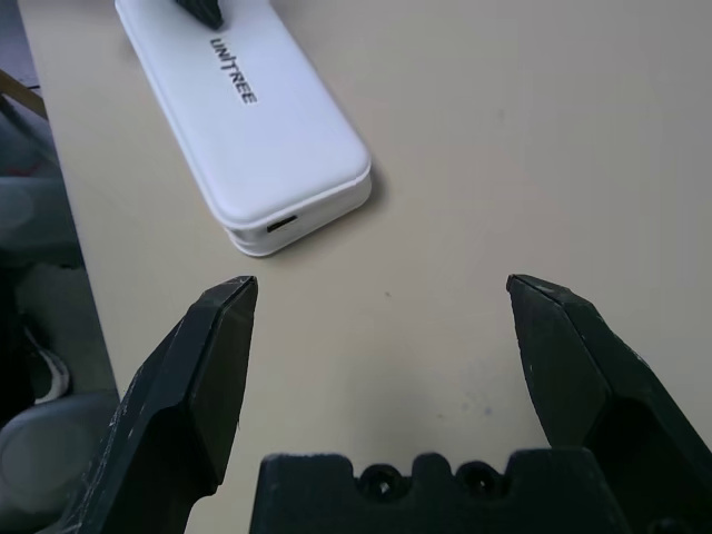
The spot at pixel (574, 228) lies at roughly 9.0in from the camera.
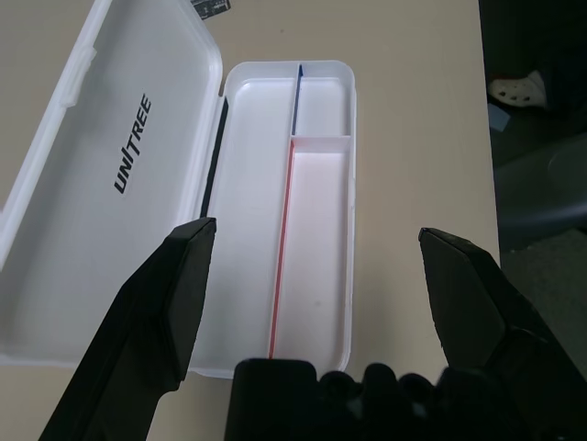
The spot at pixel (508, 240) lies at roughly 15.8in from the camera.
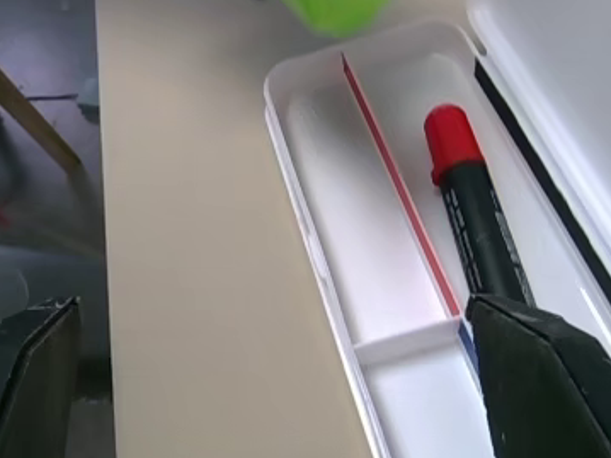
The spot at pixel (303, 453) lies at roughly 8.2in from the camera.
